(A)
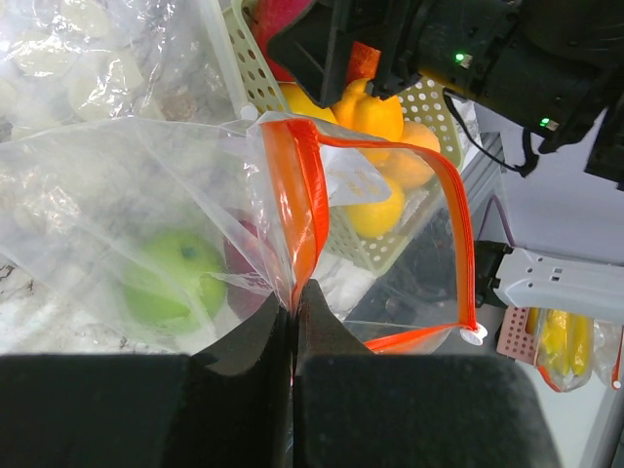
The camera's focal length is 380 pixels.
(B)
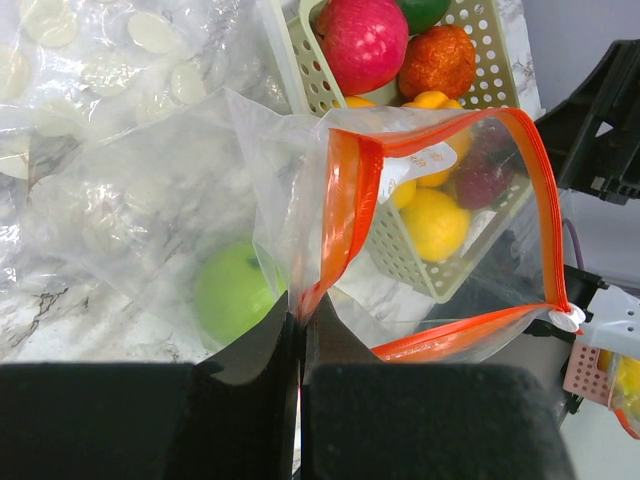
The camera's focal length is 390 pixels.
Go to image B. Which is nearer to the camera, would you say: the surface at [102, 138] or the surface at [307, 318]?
the surface at [307, 318]
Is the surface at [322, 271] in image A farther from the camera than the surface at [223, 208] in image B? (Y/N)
Y
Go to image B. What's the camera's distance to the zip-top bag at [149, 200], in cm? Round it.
roughly 29 centimetres
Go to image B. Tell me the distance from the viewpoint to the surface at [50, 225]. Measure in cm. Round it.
roughly 25 centimetres
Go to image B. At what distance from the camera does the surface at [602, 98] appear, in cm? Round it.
roughly 26 centimetres
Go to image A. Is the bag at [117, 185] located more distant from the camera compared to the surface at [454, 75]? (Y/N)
Y
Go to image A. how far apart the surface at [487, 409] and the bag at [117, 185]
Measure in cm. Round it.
roughly 30 centimetres
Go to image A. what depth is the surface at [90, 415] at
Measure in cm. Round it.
roughly 3 centimetres
